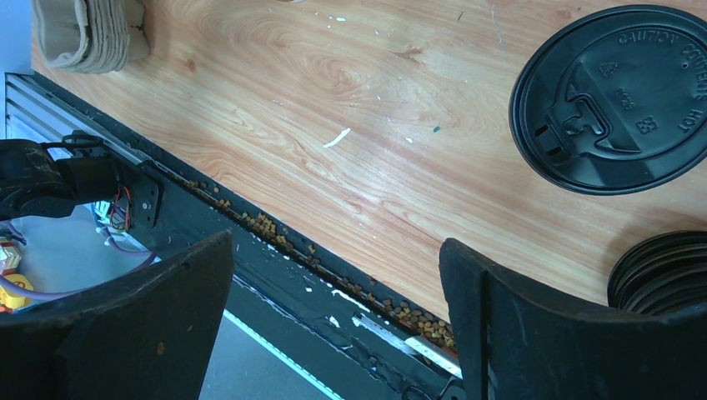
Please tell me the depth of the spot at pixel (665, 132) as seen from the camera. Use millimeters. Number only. 158
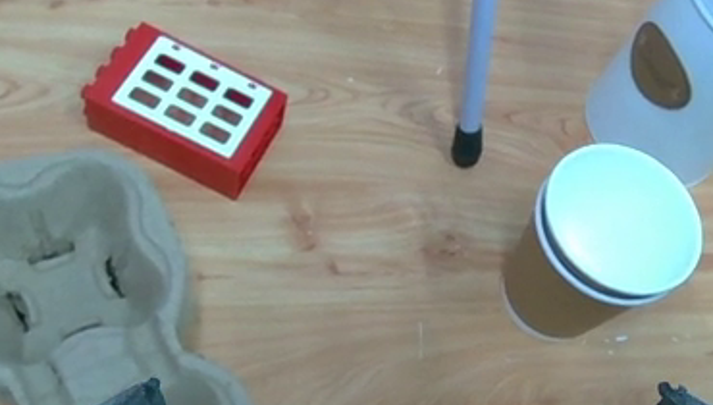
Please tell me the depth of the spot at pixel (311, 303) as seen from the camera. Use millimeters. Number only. 481
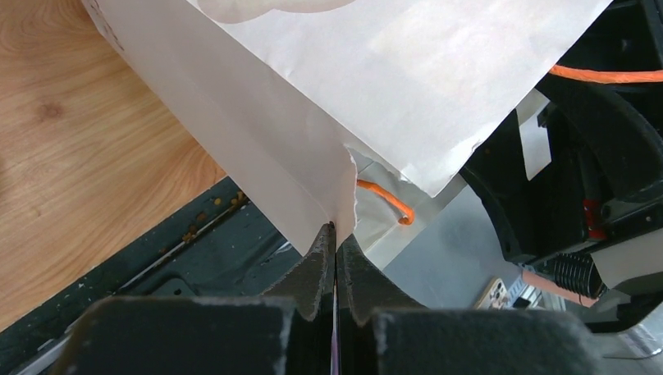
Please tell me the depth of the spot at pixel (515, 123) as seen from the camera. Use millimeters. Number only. 227
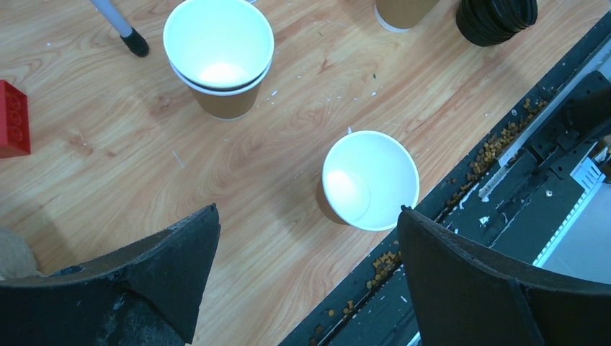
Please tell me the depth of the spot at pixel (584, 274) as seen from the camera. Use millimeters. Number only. 396
